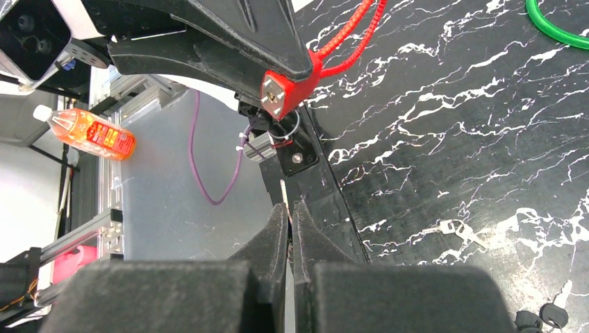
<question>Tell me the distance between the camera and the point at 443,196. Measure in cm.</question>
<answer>Around 42.0 cm</answer>
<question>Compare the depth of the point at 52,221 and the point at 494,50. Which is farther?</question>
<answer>The point at 52,221</answer>
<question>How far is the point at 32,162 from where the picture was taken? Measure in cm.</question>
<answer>Around 206.5 cm</answer>
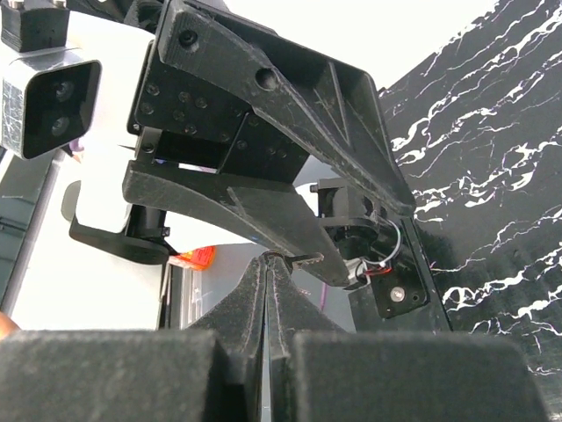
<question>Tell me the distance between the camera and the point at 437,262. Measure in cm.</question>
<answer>Around 47.5 cm</answer>
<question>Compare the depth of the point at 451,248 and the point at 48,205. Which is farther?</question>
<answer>The point at 48,205</answer>
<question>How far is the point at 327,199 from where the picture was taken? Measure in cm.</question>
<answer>Around 45.6 cm</answer>
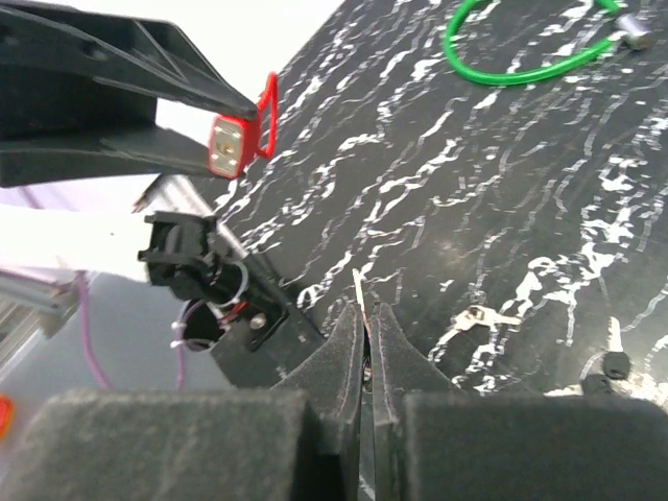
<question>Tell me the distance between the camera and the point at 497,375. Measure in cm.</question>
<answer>Around 41.1 cm</answer>
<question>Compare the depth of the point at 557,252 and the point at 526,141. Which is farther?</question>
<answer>The point at 526,141</answer>
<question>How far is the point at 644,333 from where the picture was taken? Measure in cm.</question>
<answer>Around 36.3 cm</answer>
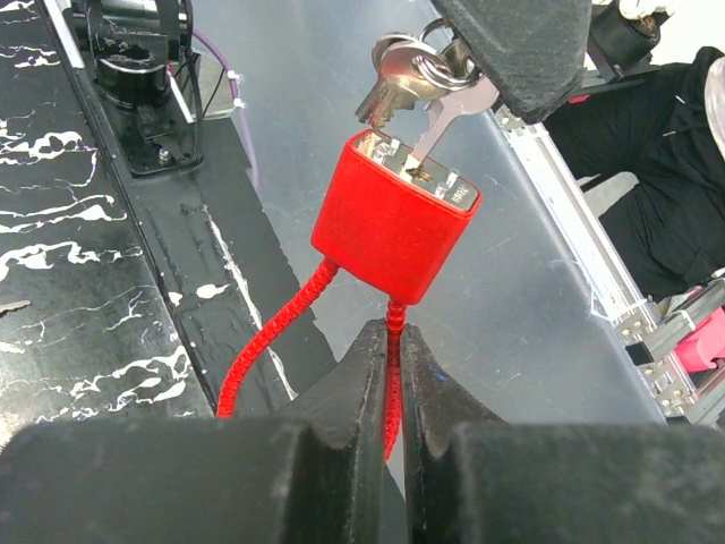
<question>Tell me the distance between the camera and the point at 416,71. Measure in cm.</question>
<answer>Around 9.9 cm</answer>
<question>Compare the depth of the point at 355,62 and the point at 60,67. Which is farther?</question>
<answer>The point at 355,62</answer>
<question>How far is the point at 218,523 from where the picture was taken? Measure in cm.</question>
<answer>Around 3.0 cm</answer>
